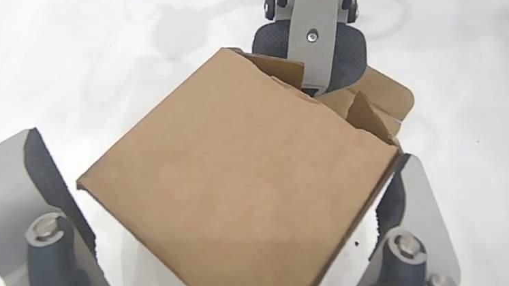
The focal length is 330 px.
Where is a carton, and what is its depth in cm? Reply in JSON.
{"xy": [238, 197], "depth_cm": 10.6}
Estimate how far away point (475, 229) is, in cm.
17.6
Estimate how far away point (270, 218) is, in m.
0.102
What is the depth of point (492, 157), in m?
0.199
